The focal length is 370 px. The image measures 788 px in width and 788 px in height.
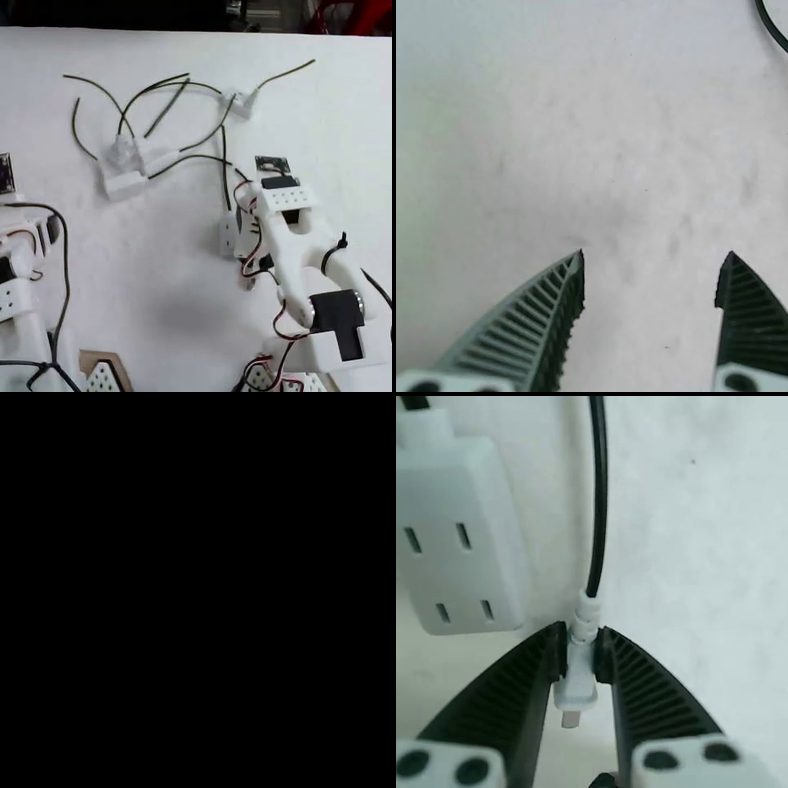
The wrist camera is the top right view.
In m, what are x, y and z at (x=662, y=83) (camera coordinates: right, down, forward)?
(0.037, -0.059, 0.193)

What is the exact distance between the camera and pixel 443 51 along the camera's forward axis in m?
0.213

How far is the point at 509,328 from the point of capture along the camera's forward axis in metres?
0.093

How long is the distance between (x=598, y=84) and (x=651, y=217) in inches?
3.04

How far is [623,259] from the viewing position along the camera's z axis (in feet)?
0.582

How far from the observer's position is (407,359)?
0.175 metres

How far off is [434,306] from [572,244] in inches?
2.84

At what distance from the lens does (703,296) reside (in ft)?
0.552

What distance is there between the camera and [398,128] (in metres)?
0.205

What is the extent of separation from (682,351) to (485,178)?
5.13 inches

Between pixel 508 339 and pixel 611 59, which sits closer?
pixel 508 339

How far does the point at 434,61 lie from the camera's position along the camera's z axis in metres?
0.211

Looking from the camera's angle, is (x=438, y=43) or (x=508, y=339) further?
(x=438, y=43)

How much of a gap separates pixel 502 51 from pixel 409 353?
16.2 cm

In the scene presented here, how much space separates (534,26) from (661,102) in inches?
3.31

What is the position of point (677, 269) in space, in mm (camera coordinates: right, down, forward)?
(41, 35, 174)

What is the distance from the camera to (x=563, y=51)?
204 millimetres

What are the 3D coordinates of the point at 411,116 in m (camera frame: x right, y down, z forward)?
(-0.098, -0.043, 0.206)

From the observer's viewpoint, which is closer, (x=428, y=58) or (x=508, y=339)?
(x=508, y=339)

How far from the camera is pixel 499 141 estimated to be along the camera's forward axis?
0.203 m

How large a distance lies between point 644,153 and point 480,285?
4.14 inches
